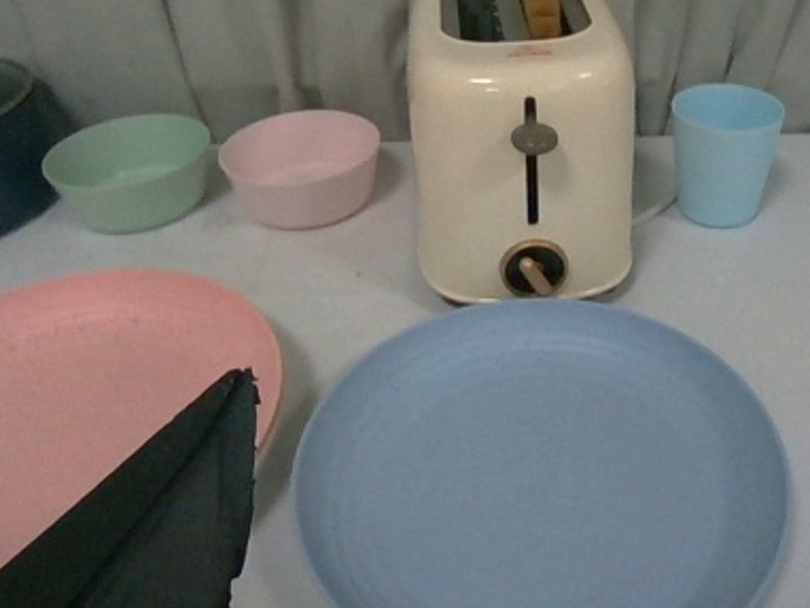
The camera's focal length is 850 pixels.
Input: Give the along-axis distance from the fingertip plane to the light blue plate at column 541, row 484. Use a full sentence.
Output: Ignoring sideways offset, the light blue plate at column 541, row 484 is ahead of the fingertips along the gripper's pointing direction by 8 inches.
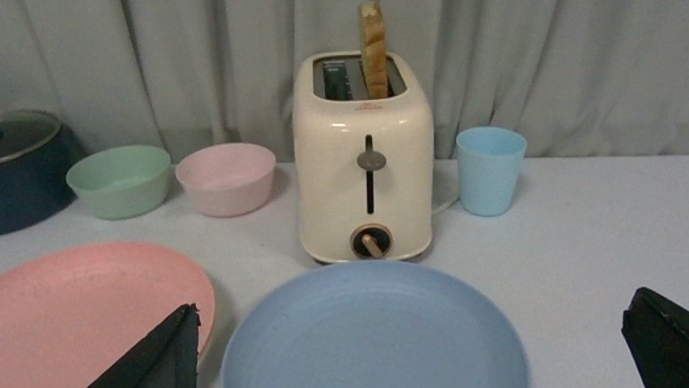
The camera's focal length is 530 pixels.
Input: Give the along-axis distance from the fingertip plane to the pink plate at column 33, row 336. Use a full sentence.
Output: Ignoring sideways offset, the pink plate at column 33, row 336 is ahead of the fingertips along the gripper's pointing direction by 10 inches.
